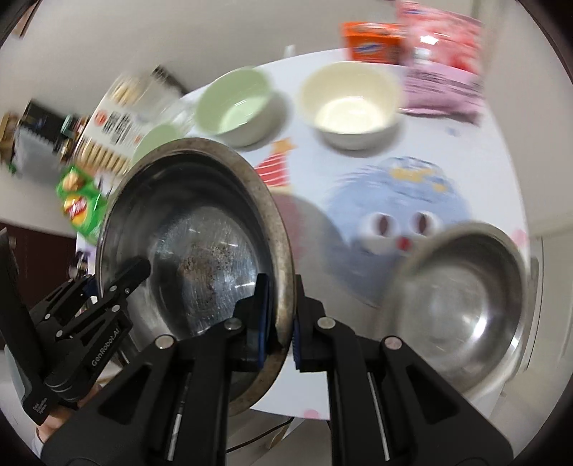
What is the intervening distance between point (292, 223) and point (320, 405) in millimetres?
230

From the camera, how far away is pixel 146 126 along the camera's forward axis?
1.124 ft

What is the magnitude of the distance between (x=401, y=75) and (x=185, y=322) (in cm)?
40.8

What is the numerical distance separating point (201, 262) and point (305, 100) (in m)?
0.20

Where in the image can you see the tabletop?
[476,143]

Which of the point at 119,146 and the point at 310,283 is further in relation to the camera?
the point at 119,146

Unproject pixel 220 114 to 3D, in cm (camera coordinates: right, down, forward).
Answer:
(-8.7, -17.1, 30.0)

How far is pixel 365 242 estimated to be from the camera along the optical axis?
0.22 metres

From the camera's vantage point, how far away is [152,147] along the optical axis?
1.024ft

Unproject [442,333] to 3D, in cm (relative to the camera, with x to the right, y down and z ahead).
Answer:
(18.2, 11.9, 16.9)

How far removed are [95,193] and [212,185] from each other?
0.33m

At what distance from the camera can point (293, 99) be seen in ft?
0.93

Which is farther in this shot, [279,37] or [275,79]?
[279,37]

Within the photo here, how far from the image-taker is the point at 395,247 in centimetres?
20.7

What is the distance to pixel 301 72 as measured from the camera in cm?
29.0

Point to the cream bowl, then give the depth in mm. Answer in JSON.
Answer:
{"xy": [351, 104], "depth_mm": 251}

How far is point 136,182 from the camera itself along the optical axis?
14.3 cm

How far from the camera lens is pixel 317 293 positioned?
0.23 meters

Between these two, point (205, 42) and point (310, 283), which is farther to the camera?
point (205, 42)
